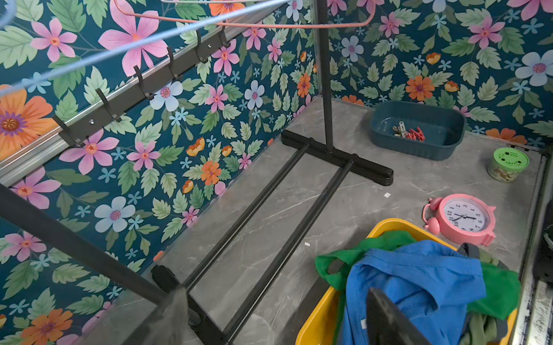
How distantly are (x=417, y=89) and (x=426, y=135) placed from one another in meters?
0.171

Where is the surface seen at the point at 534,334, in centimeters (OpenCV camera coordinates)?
(45.6, 26.7, 44.7)

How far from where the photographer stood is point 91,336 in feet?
2.026

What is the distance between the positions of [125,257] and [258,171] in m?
0.429

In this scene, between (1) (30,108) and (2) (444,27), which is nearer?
(1) (30,108)

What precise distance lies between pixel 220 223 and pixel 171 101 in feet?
1.136

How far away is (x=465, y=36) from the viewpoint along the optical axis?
669 millimetres

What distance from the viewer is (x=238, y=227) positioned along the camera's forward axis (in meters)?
0.709

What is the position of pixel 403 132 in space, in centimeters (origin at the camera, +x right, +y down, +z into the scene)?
(40.2, -11.9, 77.8)

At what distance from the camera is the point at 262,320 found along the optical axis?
1.817 feet

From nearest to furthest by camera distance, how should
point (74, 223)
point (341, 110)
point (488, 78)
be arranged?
1. point (74, 223)
2. point (488, 78)
3. point (341, 110)

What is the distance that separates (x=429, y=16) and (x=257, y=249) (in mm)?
779

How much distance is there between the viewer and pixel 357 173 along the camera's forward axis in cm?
74.8

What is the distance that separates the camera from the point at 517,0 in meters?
0.561

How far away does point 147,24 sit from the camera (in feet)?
1.667

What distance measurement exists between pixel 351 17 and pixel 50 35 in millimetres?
817

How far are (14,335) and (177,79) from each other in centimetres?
60.1

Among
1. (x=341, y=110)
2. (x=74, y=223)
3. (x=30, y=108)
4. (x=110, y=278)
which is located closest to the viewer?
(x=110, y=278)

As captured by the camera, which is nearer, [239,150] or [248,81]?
[248,81]

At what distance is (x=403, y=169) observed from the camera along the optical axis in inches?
28.63

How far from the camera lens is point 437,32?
2.309 ft

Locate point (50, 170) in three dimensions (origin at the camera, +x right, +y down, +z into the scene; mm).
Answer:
(-425, -6, 477)

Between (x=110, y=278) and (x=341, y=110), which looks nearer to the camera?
(x=110, y=278)
